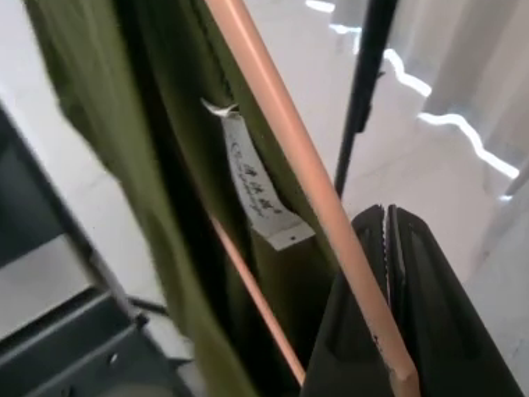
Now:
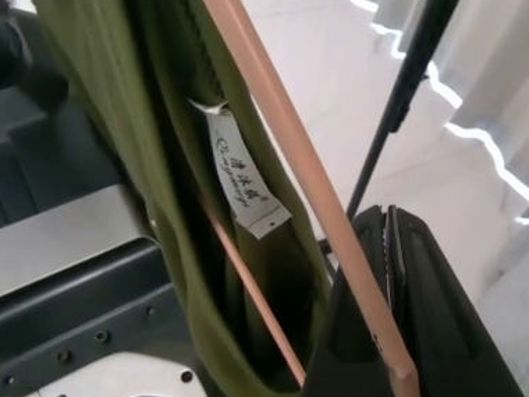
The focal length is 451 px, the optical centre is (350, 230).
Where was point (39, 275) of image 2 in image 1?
out of view
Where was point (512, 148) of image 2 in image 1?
[488, 128]
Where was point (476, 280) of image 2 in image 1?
[467, 263]
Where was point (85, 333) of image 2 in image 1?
[48, 391]
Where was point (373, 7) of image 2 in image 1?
[330, 8]
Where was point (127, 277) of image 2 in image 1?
[83, 328]
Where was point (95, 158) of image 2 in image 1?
[38, 210]
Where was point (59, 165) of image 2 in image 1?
[0, 224]
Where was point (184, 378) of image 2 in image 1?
out of view
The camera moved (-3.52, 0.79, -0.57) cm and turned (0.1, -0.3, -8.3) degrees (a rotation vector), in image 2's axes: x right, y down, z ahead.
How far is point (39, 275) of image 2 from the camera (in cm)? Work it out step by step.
Match in image 1: out of view, so can't triangulate
Depth by eye ≈ 29.8 cm
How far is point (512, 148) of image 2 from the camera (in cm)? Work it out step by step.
Match in image 1: (488, 128)
Lens distortion: small
Corrected for the turn = (488, 128) rotated by (-0.1, 0.3, 8.3) degrees = (504, 150)
Shift in x = 504 - 512 = -8 px, too small to triangulate
Depth by eye ≈ 150.8 cm
